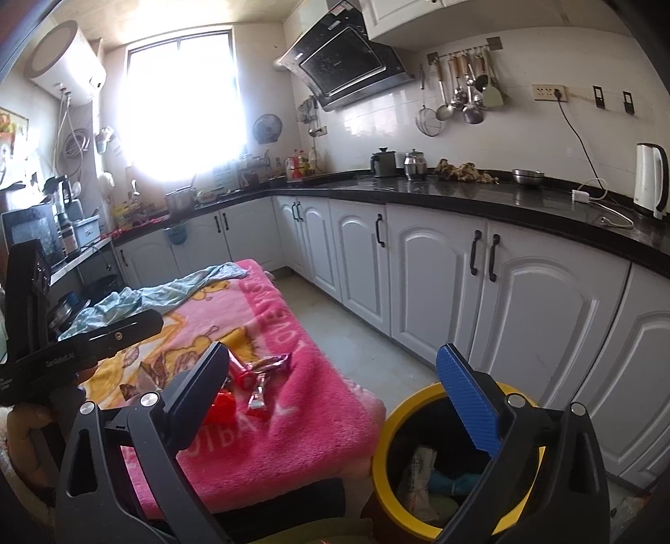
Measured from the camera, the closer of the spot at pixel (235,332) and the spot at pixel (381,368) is the spot at pixel (235,332).
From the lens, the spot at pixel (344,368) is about 1.132m away.
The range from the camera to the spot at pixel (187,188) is 1.569m.
